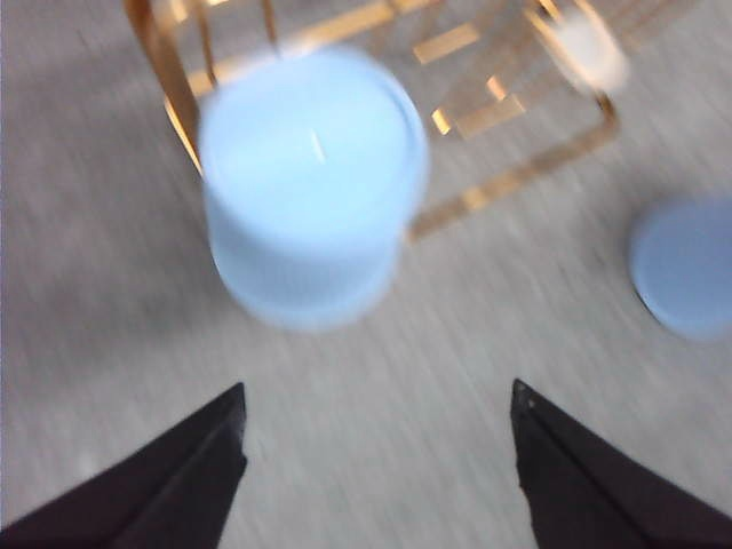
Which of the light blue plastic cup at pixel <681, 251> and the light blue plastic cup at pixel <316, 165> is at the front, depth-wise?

light blue plastic cup at pixel <316, 165>

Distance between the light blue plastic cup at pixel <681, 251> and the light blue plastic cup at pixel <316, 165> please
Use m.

0.256

